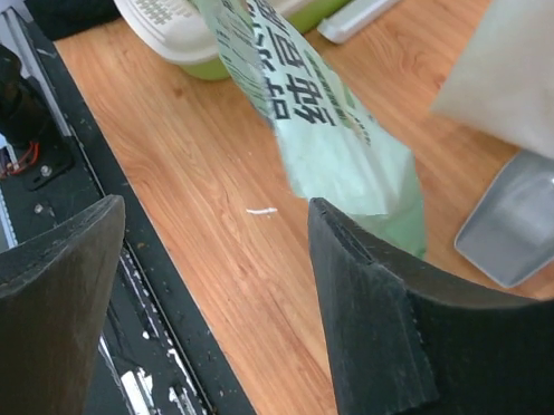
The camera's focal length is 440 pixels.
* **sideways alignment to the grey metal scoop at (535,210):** 28.3 cm to the right
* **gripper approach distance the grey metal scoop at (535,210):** 13.2 cm
